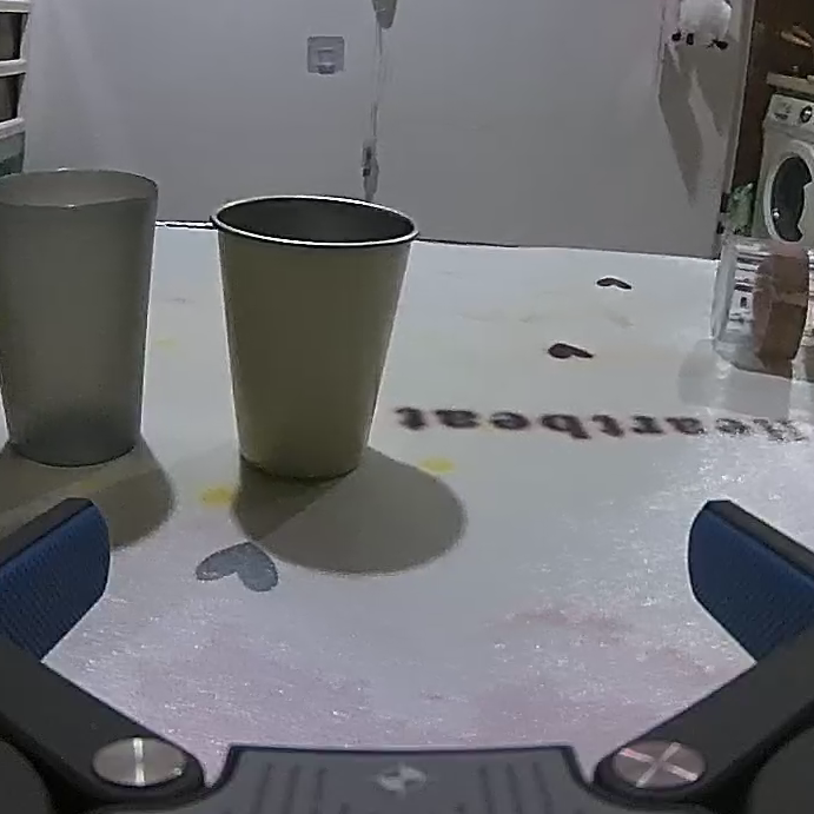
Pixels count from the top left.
the metal cup @ <312, 269> observed depth = 0.32 metres
the metal cup @ <312, 269> width, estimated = 0.07 metres
the grey cup @ <63, 237> z distance from camera = 0.31 metres
spatial distance the metal cup @ <312, 269> to the grey cup @ <63, 237> = 0.10 metres
length (the metal cup @ <312, 269>) = 0.12 metres
